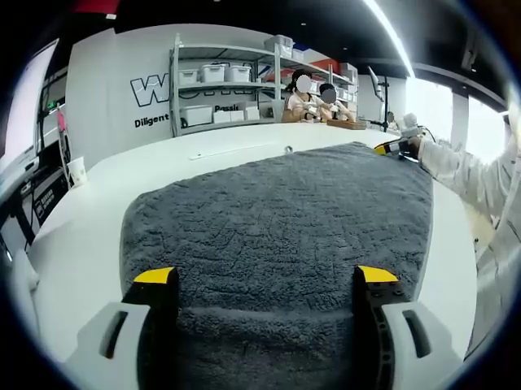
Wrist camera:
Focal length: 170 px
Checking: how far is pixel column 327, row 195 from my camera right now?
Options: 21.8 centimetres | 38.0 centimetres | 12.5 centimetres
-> 21.8 centimetres
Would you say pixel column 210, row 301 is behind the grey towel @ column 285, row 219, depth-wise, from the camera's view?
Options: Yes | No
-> No
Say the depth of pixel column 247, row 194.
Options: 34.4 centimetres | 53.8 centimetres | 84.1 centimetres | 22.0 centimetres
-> 22.0 centimetres
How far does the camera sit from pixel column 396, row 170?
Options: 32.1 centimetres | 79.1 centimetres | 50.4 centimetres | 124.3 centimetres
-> 32.1 centimetres
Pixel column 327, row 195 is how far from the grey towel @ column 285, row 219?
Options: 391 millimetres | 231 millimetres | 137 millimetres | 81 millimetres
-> 81 millimetres
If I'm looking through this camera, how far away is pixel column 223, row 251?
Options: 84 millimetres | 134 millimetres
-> 134 millimetres
